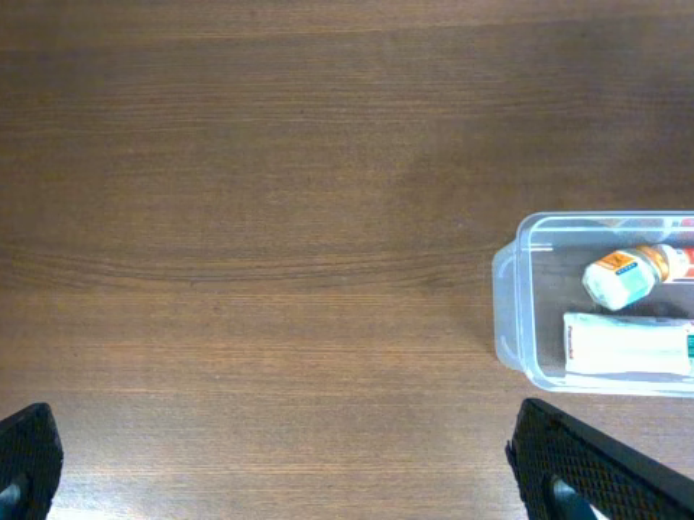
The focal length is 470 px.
**Please report the left/right offset of the container at 525,312 from the gripper.
A. 17.4 cm to the right B. 17.4 cm to the left**
A.

**how far do I still have to push forward to be even with the container at 525,312
A. 22.5 cm B. 10.9 cm**
A.

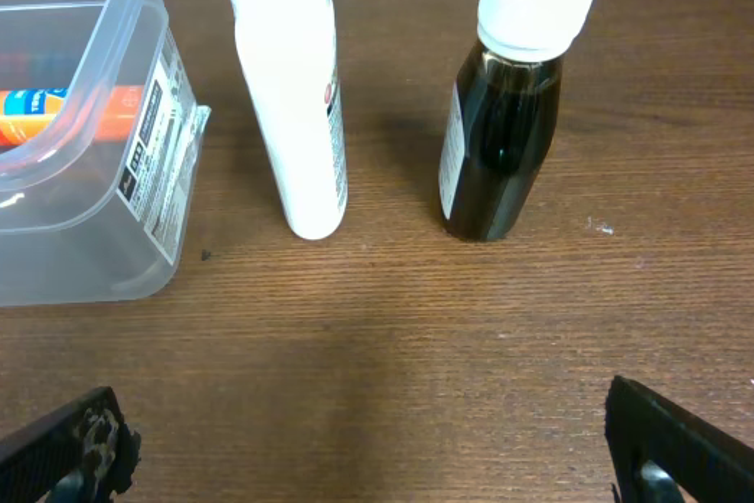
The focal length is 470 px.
**Please report the left/right offset of the white cap at 532,13 from the gripper.
A. 5.1 cm to the left B. 5.1 cm to the right**
B.

**how far do I still have to push forward to be even with the white bottle at 286,19
A. 7.0 cm B. 10.9 cm C. 17.2 cm**
A.

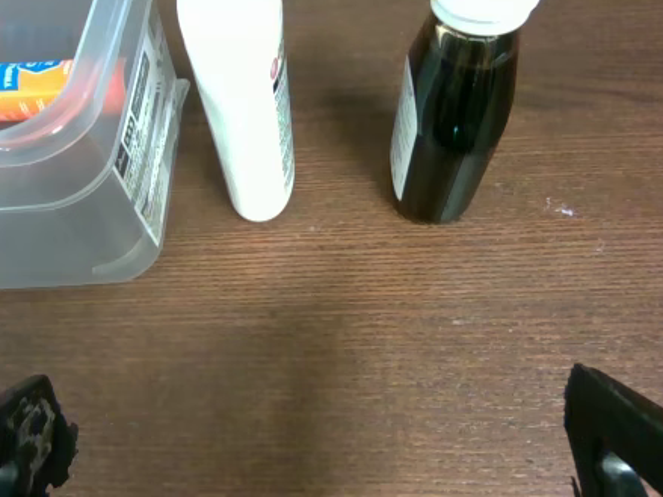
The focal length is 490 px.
**Please report the left/right offset of the container at 9,204 from the gripper.
A. 8.3 cm to the left B. 8.3 cm to the right**
A.

**how far do I still have to push forward to be even with the container at 9,204
A. 6.0 cm B. 27.2 cm C. 12.8 cm**
A.

